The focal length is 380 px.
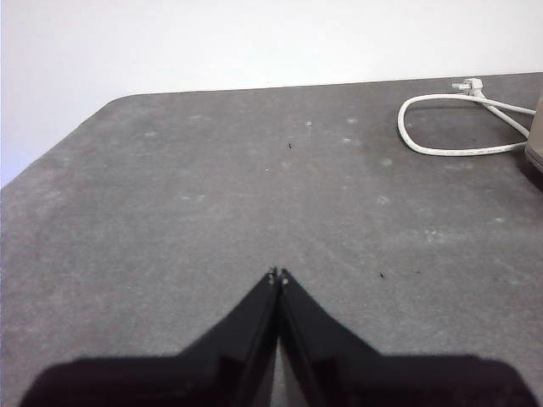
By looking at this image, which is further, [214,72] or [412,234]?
[214,72]

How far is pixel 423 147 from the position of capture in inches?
18.55

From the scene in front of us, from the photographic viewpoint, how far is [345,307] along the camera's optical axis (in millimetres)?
276

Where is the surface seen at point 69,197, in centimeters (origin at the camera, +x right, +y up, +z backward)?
(-23.4, 0.6, -43.4)

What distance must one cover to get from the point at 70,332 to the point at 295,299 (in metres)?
0.235

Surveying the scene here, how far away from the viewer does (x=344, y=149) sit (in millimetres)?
493

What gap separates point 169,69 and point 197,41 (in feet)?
0.252

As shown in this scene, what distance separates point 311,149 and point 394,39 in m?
0.352

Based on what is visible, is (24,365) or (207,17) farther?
(207,17)

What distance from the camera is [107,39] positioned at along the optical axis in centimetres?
70.5

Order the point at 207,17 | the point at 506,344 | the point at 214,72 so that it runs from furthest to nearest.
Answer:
the point at 214,72, the point at 207,17, the point at 506,344

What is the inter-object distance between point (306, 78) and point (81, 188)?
0.466 meters

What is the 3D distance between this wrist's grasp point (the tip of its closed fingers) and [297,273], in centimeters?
17.9

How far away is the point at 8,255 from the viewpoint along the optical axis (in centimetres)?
35.2

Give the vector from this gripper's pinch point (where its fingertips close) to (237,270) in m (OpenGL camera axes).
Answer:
(-0.033, -0.028, -0.183)

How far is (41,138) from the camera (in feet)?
2.641

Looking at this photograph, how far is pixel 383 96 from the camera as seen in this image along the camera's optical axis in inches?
25.99

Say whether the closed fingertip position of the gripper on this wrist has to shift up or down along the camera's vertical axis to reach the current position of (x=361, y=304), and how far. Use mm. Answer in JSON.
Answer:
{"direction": "down", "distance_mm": 46}

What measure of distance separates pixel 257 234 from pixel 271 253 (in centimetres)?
3.1

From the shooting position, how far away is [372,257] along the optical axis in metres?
0.318

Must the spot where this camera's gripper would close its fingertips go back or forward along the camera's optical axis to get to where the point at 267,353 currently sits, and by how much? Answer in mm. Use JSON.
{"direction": "back", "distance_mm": 29}

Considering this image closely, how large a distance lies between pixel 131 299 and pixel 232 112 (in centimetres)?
41.6

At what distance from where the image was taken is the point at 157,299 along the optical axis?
29.4 cm

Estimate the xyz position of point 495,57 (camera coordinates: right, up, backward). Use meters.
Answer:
(0.406, 0.275, -0.723)

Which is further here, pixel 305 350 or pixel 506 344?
pixel 506 344

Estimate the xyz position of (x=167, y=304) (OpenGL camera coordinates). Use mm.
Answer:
(-83, -76, -289)

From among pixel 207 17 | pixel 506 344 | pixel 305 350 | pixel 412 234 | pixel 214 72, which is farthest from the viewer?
pixel 214 72
